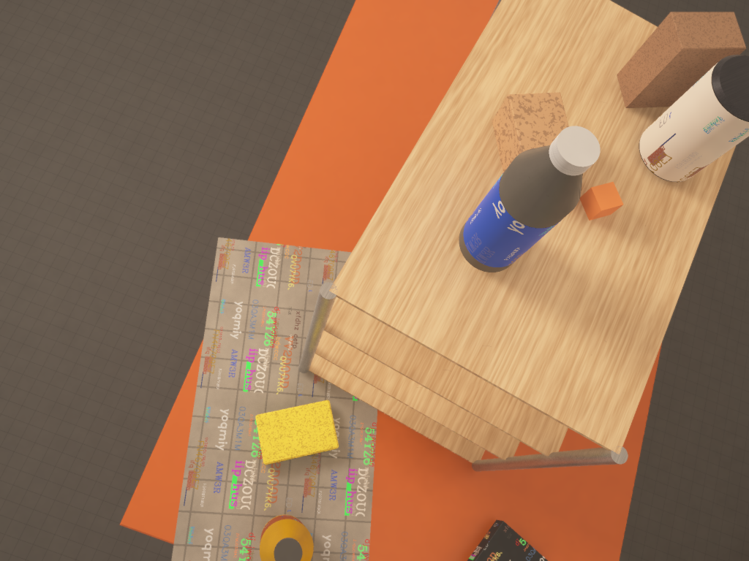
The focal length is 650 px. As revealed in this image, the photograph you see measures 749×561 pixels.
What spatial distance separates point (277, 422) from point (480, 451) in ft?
0.973

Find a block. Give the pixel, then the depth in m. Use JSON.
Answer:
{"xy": [601, 201], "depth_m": 0.605}

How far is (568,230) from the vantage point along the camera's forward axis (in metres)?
0.618

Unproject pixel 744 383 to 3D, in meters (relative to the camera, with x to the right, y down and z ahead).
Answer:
(1.075, 0.298, 1.890)

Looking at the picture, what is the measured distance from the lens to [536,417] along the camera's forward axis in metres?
0.697

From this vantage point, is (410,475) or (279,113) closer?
(410,475)

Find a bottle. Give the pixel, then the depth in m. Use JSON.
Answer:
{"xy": [285, 540], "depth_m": 0.697}

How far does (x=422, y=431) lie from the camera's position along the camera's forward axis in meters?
0.940

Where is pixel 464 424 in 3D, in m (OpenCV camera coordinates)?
(0.112, 0.181, 0.817)

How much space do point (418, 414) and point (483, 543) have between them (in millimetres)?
195

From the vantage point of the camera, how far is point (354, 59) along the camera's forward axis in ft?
3.653

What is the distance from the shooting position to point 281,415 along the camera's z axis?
0.897 m

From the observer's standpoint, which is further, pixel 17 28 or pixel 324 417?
pixel 17 28

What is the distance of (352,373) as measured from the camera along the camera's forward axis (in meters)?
0.814

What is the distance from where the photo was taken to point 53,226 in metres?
1.710

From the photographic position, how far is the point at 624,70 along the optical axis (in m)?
0.667

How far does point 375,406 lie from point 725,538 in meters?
1.338

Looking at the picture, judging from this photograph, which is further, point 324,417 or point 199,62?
point 199,62

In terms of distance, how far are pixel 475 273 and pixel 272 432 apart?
433mm
